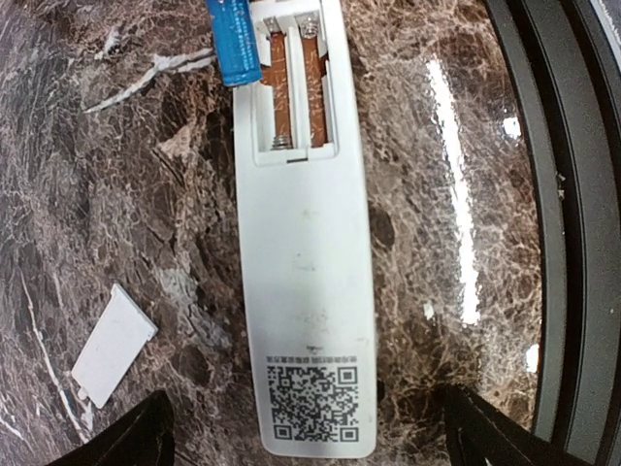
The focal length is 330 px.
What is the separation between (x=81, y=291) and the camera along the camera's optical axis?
0.13 metres

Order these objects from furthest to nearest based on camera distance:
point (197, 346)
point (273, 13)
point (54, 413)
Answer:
1. point (54, 413)
2. point (197, 346)
3. point (273, 13)

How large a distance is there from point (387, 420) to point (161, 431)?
74 millimetres

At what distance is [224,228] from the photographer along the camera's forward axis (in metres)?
0.11

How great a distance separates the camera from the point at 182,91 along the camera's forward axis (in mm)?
118

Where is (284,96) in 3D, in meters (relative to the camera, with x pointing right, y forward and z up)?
(-0.005, 0.095, 0.042)

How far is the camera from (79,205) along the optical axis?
12.9 cm

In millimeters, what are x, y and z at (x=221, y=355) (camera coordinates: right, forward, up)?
(-29, 113, -44)

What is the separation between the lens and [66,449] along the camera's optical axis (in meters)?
0.14

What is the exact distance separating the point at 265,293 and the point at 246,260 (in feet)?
0.03

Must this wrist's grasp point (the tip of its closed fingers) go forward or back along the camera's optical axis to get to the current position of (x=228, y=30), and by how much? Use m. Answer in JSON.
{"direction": "back", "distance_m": 0.026}

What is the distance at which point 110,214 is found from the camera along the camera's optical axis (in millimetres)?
124

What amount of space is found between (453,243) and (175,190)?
99mm

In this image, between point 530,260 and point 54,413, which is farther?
point 54,413

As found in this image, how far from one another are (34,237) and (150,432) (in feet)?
0.43

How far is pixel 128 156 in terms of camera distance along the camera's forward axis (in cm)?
12.3

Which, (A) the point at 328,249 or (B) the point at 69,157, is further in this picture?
(B) the point at 69,157

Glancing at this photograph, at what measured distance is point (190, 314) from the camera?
116mm

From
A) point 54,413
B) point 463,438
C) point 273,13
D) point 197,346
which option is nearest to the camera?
point 463,438

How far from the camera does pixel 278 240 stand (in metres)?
0.09

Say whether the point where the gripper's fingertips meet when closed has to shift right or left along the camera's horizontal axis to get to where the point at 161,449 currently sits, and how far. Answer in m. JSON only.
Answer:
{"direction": "left", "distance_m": 0.043}

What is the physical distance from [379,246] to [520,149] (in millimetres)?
60

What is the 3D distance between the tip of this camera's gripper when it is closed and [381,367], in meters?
0.03

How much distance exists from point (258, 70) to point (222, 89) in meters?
0.05

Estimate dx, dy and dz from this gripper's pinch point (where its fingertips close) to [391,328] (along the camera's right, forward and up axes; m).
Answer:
(0.026, 0.009, 0.024)

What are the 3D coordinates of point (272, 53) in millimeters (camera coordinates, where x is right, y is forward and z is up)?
(-10, 97, 59)
